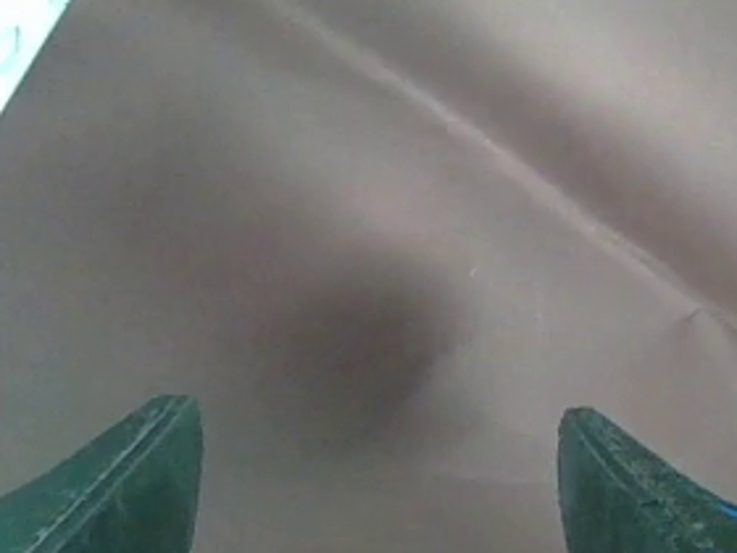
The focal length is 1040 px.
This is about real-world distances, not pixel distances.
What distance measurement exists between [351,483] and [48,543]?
0.362 feet

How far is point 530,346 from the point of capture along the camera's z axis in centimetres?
19.0

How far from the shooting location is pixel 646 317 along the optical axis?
7.49 inches

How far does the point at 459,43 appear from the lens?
17.1 centimetres

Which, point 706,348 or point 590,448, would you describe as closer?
point 590,448

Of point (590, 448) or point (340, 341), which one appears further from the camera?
point (340, 341)

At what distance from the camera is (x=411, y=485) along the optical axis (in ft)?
0.650

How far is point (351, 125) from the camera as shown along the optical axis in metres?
0.174

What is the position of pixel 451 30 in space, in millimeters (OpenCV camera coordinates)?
(14, -40, 170)

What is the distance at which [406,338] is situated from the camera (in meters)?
0.188

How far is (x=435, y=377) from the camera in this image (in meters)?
0.191

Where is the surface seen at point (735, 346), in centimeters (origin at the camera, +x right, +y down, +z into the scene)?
(7.0, 1.3, 19.4)

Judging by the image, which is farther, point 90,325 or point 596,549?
point 90,325

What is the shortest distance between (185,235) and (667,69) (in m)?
0.087

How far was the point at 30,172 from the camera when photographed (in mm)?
174

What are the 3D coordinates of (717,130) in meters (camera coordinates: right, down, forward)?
(0.061, -0.025, 0.180)

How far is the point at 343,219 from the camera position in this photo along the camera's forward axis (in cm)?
18.0

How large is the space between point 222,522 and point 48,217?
67 mm

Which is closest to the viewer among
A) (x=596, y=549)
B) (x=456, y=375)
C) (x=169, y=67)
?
(x=596, y=549)

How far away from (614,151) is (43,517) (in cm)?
11.9

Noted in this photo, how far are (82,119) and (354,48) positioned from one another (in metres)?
0.046

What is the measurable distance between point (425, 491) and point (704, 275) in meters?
0.066

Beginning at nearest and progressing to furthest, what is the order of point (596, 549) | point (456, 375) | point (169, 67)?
1. point (596, 549)
2. point (169, 67)
3. point (456, 375)
